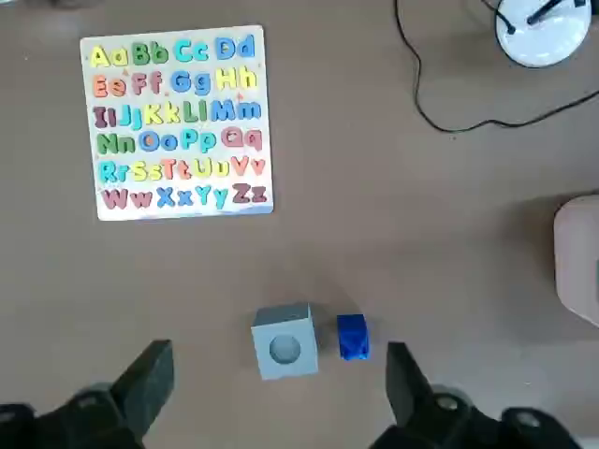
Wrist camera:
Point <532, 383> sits 64.3 centimeters from the camera.
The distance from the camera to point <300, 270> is 62.9 centimeters.
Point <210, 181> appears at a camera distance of 60.9 centimeters.
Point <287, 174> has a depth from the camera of 60.8 centimeters.
